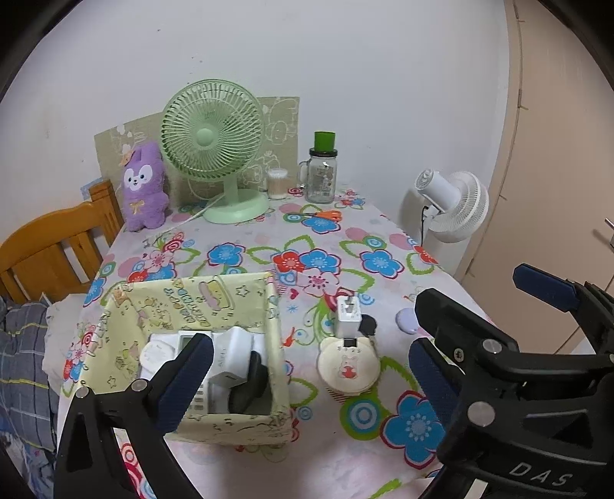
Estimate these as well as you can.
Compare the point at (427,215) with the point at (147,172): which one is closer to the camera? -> point at (147,172)
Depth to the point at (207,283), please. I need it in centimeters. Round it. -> 23
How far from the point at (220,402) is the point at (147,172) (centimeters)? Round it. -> 54
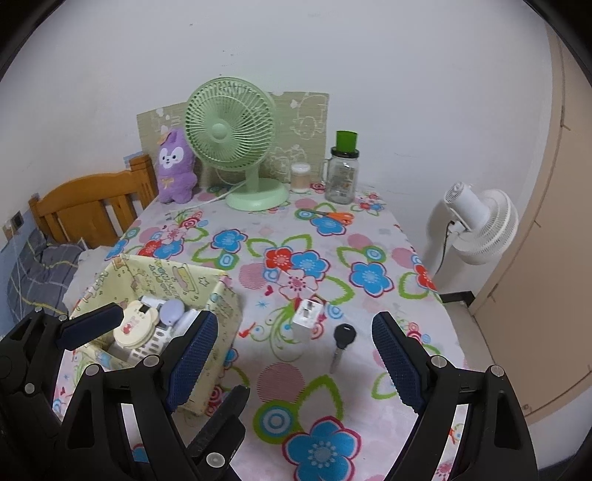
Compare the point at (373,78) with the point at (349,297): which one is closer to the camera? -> point at (349,297)
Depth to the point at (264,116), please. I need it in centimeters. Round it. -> 38
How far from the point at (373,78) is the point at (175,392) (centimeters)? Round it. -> 73
